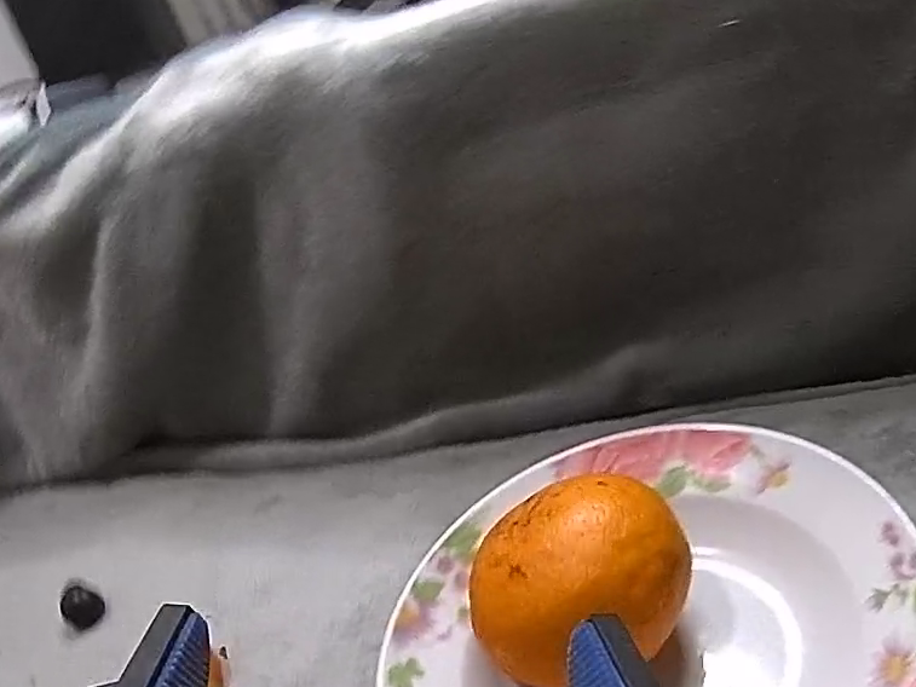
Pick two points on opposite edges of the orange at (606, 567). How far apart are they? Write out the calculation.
True size ≈ 6.8 cm
Edge pixels: (471, 622), (686, 536)
Apparent size = √((686 − 471)² + (622 − 536)²) = 232 px
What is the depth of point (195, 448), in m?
0.44
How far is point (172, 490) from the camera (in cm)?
42.6
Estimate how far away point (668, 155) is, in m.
0.26
